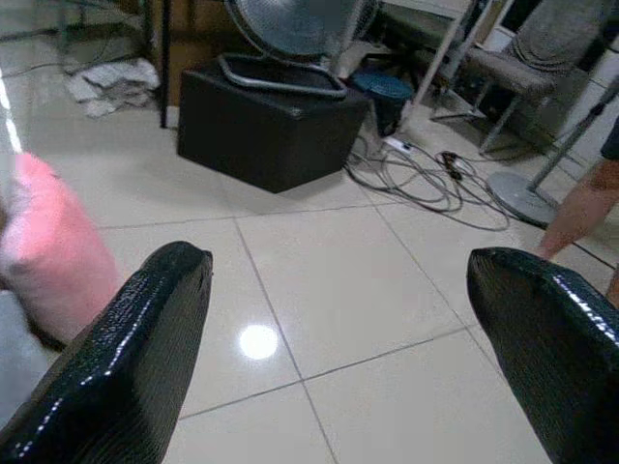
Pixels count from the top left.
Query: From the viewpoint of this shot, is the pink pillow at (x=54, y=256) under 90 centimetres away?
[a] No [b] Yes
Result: [b]
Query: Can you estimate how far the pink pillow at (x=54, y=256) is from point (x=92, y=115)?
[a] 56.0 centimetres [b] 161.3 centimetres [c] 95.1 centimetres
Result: [c]
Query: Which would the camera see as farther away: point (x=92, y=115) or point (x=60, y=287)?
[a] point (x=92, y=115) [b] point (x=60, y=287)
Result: [a]
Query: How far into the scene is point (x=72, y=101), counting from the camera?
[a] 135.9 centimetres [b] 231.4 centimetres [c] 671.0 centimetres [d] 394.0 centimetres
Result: [a]
